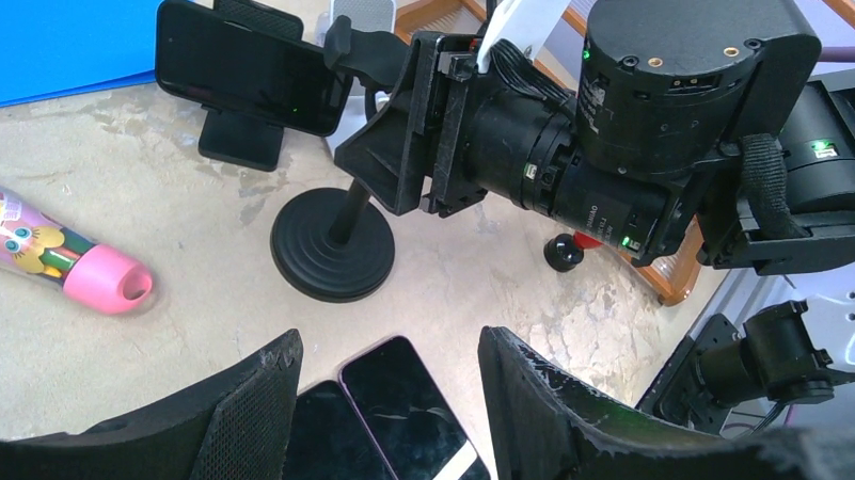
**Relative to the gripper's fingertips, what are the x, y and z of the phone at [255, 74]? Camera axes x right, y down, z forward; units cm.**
(-12.9, -17.6, 22.2)

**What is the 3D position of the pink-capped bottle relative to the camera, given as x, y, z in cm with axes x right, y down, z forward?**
(-25.5, -1.1, 28.8)

